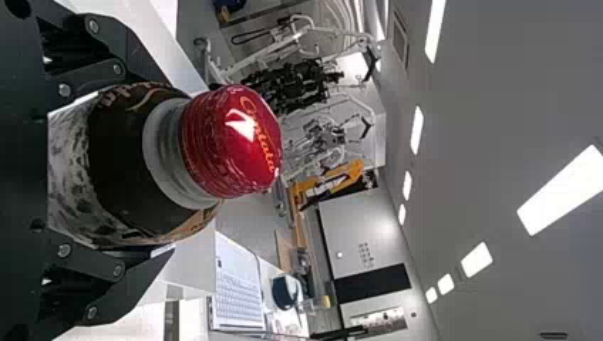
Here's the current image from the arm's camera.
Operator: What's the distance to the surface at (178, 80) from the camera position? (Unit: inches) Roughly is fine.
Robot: roughly 20 inches
